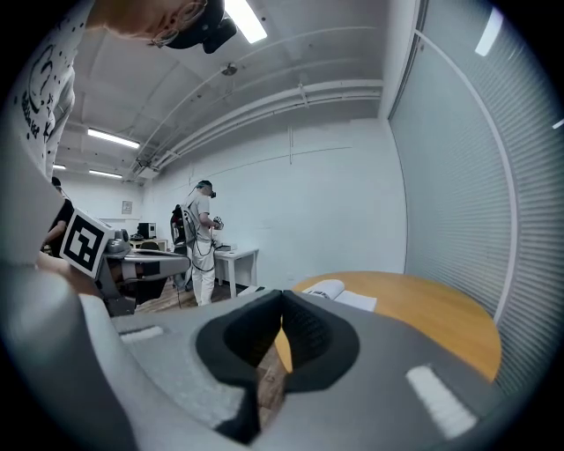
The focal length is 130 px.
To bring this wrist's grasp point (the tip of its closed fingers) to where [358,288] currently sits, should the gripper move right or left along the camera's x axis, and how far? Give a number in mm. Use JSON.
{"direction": "right", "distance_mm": 433}

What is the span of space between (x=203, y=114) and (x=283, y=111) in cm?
168.4

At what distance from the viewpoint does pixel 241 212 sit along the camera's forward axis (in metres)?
2.131

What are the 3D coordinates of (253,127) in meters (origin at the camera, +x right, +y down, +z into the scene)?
(-0.548, -1.878, 2.137)

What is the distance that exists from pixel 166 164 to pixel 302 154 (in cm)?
353.1

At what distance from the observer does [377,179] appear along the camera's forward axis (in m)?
1.408

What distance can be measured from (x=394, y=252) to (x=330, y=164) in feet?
4.516

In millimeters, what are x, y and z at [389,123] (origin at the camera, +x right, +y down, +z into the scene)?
(1277, -1226, 1079)

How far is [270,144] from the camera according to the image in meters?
1.991

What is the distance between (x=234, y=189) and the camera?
2202 millimetres

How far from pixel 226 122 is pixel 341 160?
1.897 metres

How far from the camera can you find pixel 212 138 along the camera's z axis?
2.039 metres

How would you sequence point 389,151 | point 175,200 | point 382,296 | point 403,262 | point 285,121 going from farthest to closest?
point 175,200
point 285,121
point 389,151
point 403,262
point 382,296

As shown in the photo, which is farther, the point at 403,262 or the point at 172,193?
the point at 172,193

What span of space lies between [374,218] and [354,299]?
126.9 cm

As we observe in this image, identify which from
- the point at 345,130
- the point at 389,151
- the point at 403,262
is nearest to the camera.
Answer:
the point at 403,262

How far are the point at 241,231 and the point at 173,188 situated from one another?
2.808 metres

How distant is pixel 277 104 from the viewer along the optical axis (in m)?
1.461

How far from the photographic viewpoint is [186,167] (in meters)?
2.860

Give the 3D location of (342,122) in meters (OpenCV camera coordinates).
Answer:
(0.887, -1.541, 1.576)

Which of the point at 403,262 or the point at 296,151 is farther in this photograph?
the point at 296,151

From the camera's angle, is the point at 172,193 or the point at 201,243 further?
the point at 172,193

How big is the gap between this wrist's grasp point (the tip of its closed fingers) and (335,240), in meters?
1.647

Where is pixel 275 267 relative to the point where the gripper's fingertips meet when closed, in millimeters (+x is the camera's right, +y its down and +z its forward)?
(-97, 544, 1796)

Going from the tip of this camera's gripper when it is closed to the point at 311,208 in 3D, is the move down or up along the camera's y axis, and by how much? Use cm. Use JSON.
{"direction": "up", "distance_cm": 29.7}

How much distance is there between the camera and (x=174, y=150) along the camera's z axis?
2.198 m

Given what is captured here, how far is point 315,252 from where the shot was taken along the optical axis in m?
1.700
